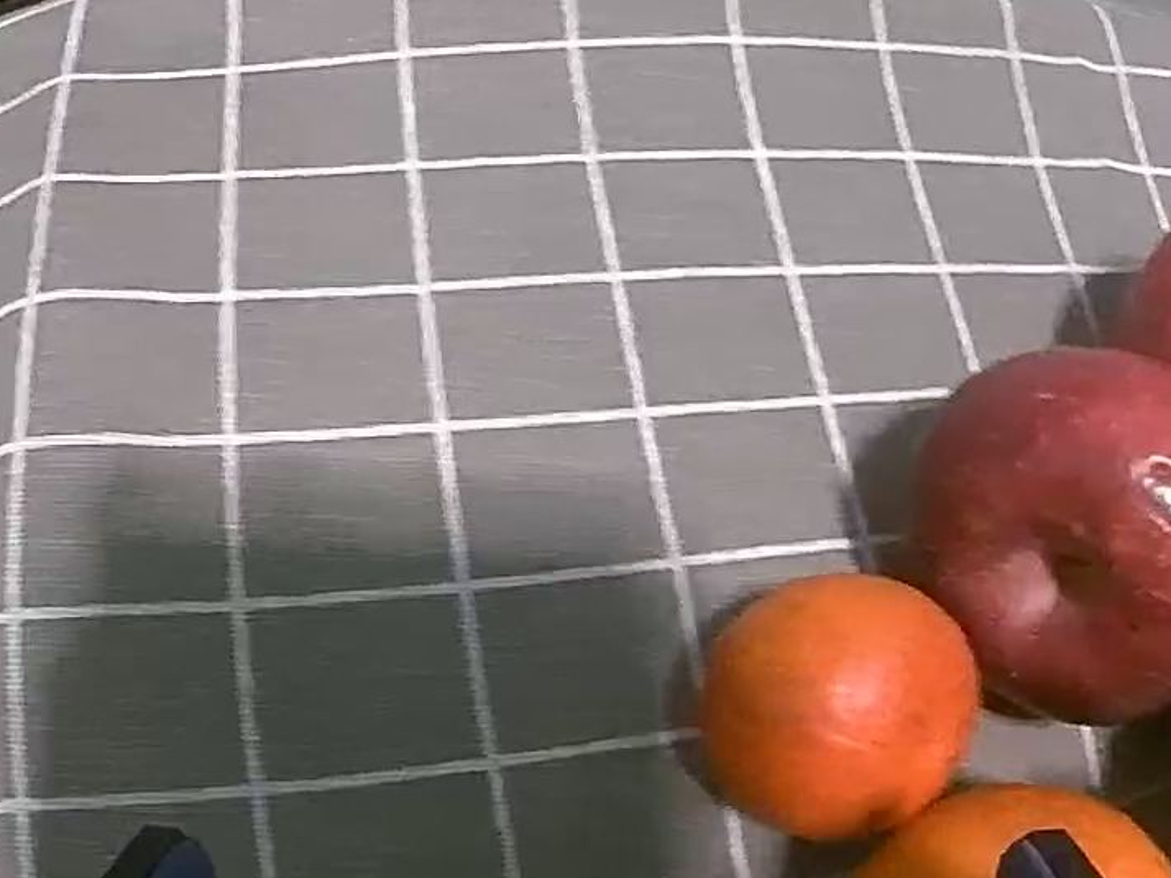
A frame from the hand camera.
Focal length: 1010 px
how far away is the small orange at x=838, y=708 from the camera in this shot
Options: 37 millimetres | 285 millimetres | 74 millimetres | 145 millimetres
145 millimetres
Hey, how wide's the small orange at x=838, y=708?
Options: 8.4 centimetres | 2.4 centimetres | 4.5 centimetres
4.5 centimetres
